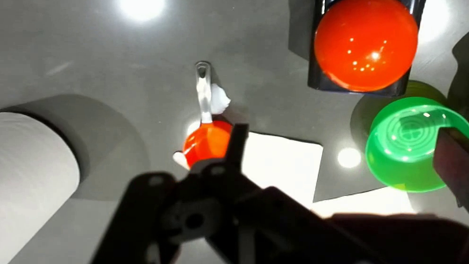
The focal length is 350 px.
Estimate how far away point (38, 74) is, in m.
0.460
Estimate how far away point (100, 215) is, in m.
0.574
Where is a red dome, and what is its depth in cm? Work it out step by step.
Location: (367, 33)
Edge pixels: (314, 42), (417, 42)
Apparent size = 417 - 314 = 103 px
True size ~ 8.6 cm
Depth = focal length * true size / apparent size = 350 * 8.6 / 103 = 29.2 cm
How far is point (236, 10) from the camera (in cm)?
39.0
